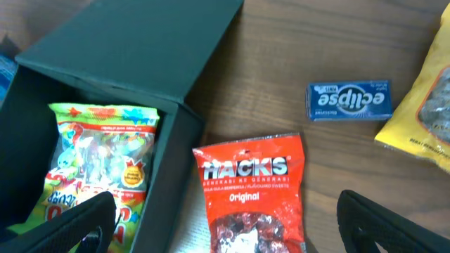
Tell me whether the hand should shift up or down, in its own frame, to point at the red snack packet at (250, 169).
Shift down.
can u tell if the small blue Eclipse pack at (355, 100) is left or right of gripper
Going by the photo, right.
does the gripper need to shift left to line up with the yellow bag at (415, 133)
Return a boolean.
False
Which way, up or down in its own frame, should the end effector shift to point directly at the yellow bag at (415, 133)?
Move down.
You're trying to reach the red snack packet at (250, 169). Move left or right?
Right, I think.
